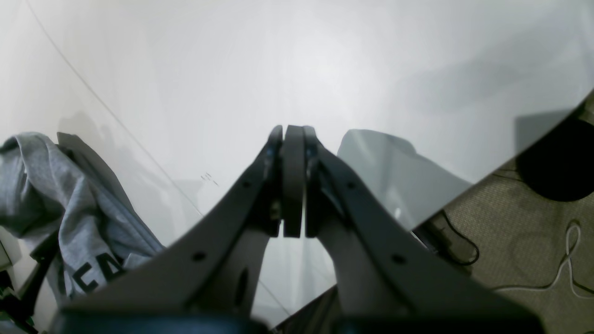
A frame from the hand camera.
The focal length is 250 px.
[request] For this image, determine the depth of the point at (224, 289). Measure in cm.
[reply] ~5.8cm
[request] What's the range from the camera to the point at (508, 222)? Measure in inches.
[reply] ~27.2in
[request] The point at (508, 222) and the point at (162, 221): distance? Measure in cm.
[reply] ~84.5cm
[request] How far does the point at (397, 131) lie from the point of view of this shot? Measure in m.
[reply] ~0.134m
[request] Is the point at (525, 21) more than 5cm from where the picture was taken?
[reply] yep
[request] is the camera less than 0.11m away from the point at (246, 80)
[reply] nope
